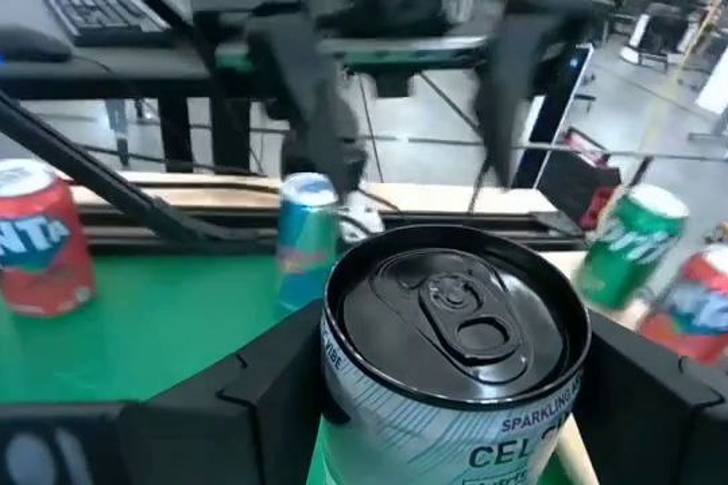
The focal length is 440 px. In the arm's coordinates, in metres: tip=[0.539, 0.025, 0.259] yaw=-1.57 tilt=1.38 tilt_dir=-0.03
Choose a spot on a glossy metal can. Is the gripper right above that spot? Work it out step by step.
Glossy metal can: at (455, 353)
Spot straight below the gripper: (444, 319)
Offset right in the picture ~ -0.003 m
Offset up in the picture ~ -0.024 m
Picture right, in the arm's axes = (cos(yaw), sin(yaw)) = (cos(-1.57), sin(-1.57)) = (0.001, -1.000)
Picture up, in the arm's axes = (-sin(yaw), cos(yaw)) = (1.000, 0.001)
Move = offset right * picture right + offset up * picture up = -0.003 * (0.001, -1.000) + (-0.024) * (1.000, 0.001) = (-0.024, 0.003) m
Target = tip + move = (0.539, 0.025) + (-0.024, 0.003) = (0.515, 0.028) m
Distance to move = sqrt((-0.024)**2 + 0.003**2) = 0.024 m
Lined up (within 0.02 m)? 0.024 >= 0.02, so no
